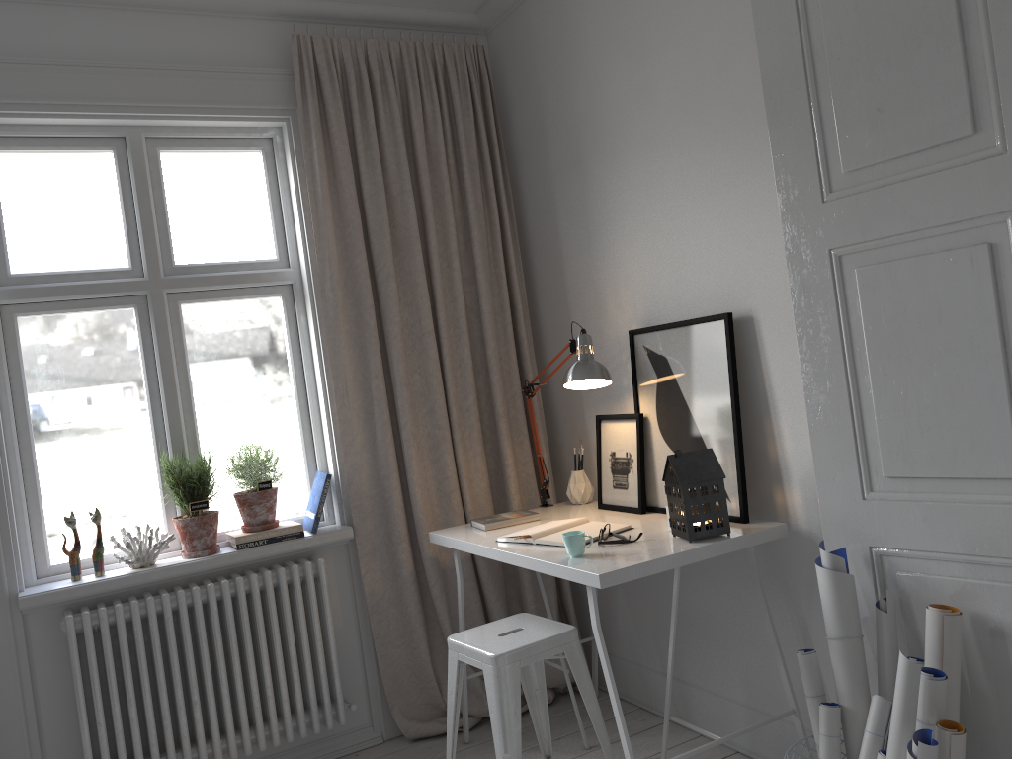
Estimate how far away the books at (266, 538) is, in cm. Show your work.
Opposite edges: (227, 541), (305, 532)
Real size ≈ 28.0 cm
Size in pixels = sqrt((305 - 227)^2 + (541 - 532)^2) = 79 px
Focal length ≈ 880 px
Depth = focal length * real size / size in pixels = 880 * 28.0 / 79 = 311.9 cm
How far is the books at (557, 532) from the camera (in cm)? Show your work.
Opposite edges: (496, 540), (632, 528)
Real size ≈ 42.4 cm
Size in pixels = sqrt((632 - 496)^2 + (540 - 528)^2) = 137 px
Depth = focal length * real size / size in pixels = 880 * 42.4 / 137 = 272.4 cm
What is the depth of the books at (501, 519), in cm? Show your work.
Opposite edges: (472, 526), (537, 513)
Real size ≈ 23.4 cm
Size in pixels = sqrt((537 - 472)^2 + (526 - 513)^2) = 66 px
Depth = focal length * real size / size in pixels = 880 * 23.4 / 66 = 312.0 cm
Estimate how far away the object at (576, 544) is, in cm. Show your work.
Opposite edges: (562, 539), (591, 539)
Real size ≈ 8.0 cm
Size in pixels = 591 - 562 = 29 px
Depth = focal length * real size / size in pixels = 880 * 8.0 / 29 = 242.8 cm
